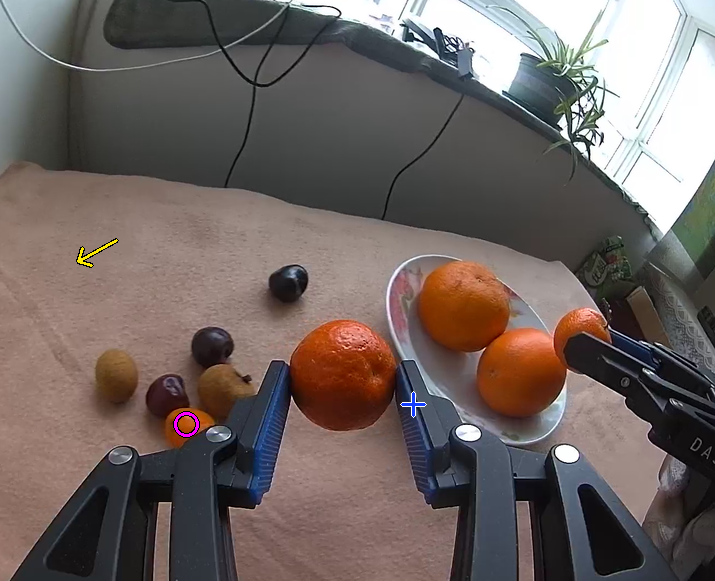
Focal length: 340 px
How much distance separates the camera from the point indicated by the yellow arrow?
17.9 centimeters

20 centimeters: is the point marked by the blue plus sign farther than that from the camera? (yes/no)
No

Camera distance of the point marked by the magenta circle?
13.2 centimeters

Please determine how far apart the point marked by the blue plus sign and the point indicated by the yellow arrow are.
23.8 centimeters

